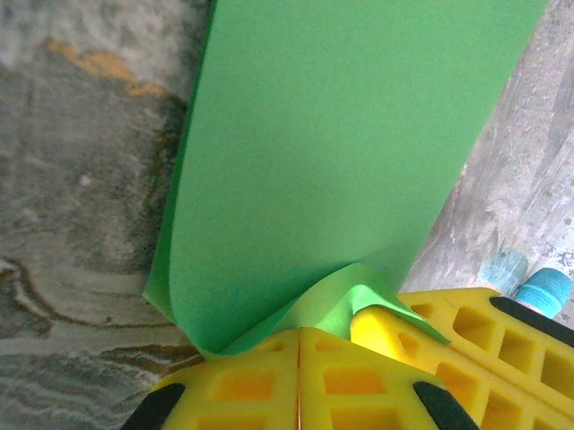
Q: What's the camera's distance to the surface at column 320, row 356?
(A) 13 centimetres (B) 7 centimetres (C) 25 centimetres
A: (B)
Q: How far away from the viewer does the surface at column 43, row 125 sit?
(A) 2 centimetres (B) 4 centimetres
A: (B)
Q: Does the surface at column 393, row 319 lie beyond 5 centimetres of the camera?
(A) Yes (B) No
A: (A)
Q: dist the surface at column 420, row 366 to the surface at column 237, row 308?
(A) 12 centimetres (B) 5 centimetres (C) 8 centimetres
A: (B)
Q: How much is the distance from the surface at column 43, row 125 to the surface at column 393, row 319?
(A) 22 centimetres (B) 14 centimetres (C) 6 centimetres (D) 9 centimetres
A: (D)
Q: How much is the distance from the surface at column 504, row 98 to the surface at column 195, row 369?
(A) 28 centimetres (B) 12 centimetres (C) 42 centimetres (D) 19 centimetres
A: (B)
